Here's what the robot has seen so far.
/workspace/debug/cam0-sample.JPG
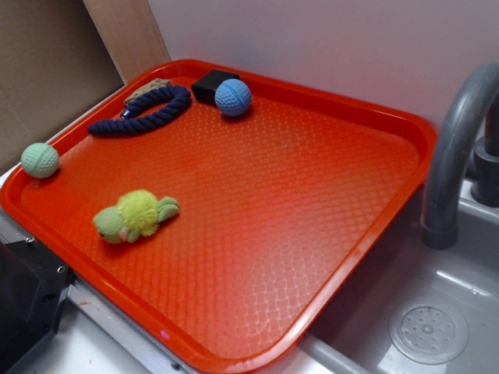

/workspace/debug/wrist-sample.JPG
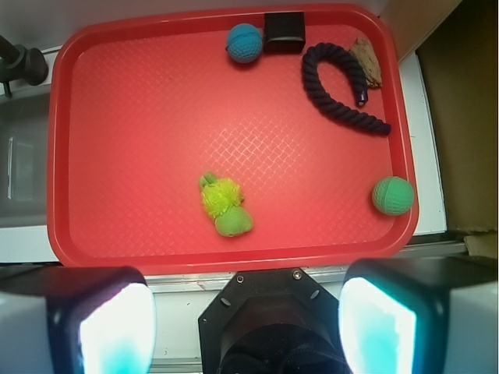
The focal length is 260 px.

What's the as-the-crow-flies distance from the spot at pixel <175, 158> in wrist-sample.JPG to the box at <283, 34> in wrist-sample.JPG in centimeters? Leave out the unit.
19.4

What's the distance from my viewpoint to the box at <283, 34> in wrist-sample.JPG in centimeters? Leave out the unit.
29.4

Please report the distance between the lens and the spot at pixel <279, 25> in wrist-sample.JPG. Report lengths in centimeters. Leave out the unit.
29.6

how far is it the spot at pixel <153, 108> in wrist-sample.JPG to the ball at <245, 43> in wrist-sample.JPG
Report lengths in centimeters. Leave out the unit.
13.1

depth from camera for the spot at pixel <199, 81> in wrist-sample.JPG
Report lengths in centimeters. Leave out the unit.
30.9

